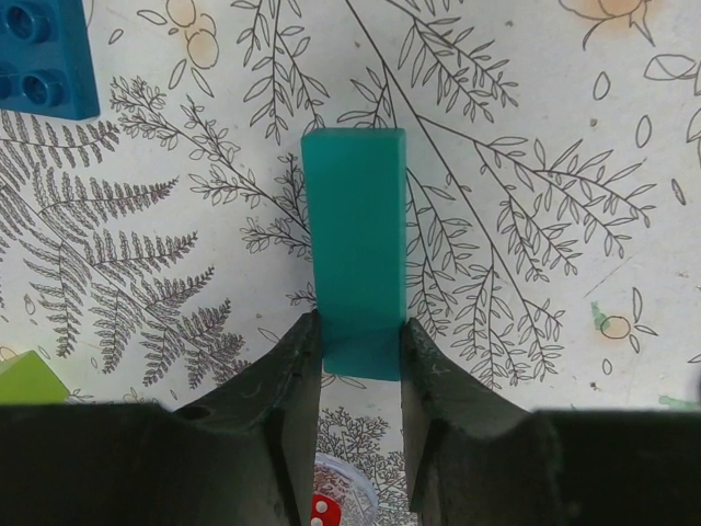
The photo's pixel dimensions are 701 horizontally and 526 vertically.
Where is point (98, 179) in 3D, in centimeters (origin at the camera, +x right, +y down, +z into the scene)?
(-8.0, -2.7, 15.2)

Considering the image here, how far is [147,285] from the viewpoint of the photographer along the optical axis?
0.551 feet

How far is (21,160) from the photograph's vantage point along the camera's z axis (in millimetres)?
156

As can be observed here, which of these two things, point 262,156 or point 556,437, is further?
point 262,156

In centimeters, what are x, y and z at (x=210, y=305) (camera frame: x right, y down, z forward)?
(-4.8, 1.5, 16.6)

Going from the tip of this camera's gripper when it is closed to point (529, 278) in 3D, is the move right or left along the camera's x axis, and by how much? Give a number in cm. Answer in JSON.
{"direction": "right", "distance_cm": 4.9}

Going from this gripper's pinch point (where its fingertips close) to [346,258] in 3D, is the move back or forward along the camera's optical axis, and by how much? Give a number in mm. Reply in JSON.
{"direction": "back", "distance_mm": 18}

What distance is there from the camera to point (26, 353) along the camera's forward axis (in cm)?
19.5

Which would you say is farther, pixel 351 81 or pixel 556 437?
pixel 351 81

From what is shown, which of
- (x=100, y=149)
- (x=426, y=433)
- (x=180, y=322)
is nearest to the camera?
(x=426, y=433)

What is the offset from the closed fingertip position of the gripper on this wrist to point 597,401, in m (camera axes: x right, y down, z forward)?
(0.077, 0.025, 0.000)

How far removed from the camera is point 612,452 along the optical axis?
3.1cm

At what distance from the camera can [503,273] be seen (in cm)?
13.7

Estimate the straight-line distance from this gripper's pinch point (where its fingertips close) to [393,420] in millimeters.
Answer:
46

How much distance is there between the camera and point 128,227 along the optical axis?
0.158 m

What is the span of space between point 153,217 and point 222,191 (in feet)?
0.090

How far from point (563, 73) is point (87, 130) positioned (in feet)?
0.444

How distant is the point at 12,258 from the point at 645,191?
8.21 inches

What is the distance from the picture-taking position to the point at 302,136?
0.120m

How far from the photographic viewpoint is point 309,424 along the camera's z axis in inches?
4.04

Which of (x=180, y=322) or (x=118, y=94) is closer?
(x=118, y=94)

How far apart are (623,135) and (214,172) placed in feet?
0.368

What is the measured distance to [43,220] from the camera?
165 mm

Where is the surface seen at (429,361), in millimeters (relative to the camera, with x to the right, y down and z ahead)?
(18, 22, 103)

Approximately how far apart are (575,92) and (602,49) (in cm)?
1.0

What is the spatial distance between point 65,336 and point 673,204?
0.213 metres

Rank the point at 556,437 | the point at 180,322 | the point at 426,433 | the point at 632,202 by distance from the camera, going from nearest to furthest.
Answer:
the point at 556,437
the point at 426,433
the point at 632,202
the point at 180,322
